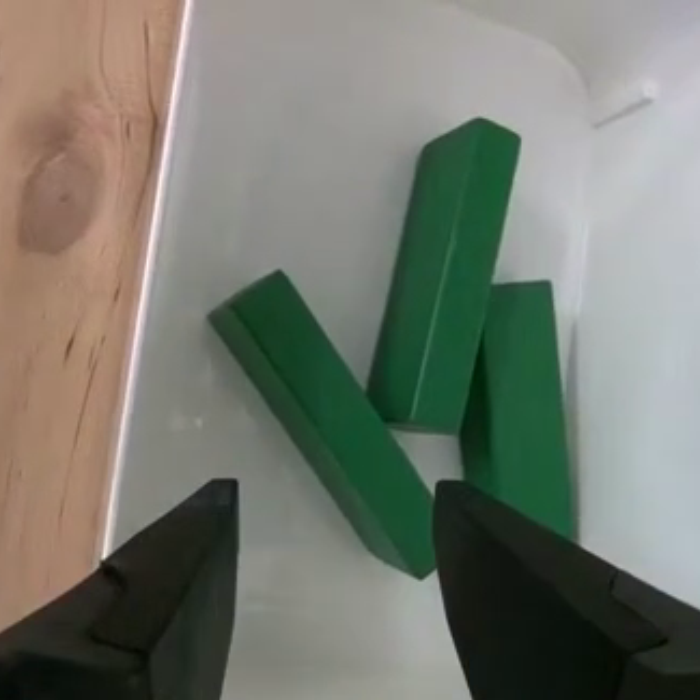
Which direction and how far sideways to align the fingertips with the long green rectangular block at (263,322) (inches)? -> left by 0.6
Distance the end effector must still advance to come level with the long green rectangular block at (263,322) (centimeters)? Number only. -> 5.3
